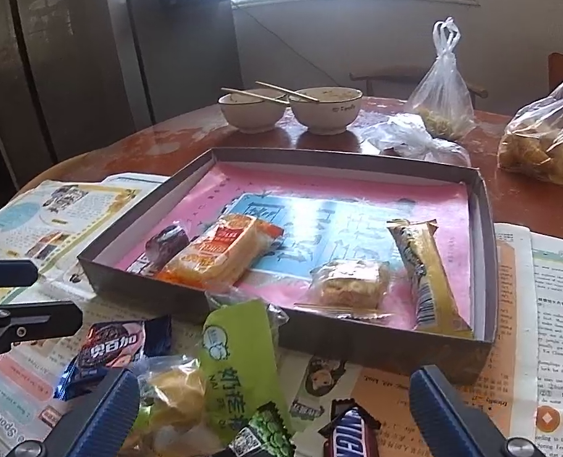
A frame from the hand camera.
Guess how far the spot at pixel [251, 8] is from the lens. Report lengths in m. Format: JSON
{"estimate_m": 1.309}
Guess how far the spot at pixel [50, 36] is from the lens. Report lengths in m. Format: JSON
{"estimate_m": 0.914}
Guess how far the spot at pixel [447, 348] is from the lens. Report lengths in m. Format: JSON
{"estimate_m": 0.178}
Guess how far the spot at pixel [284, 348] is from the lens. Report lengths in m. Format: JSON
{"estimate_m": 0.232}
